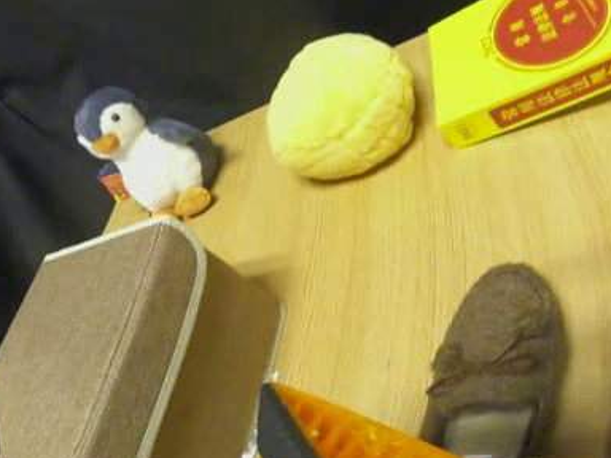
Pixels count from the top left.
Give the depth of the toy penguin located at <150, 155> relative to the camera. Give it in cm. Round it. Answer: 62
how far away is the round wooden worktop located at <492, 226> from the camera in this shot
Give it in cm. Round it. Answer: 43
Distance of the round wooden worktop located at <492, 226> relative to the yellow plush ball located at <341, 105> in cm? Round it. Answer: 19
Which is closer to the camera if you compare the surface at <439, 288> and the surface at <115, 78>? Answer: surface at <439, 288>
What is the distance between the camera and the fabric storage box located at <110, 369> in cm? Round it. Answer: 30
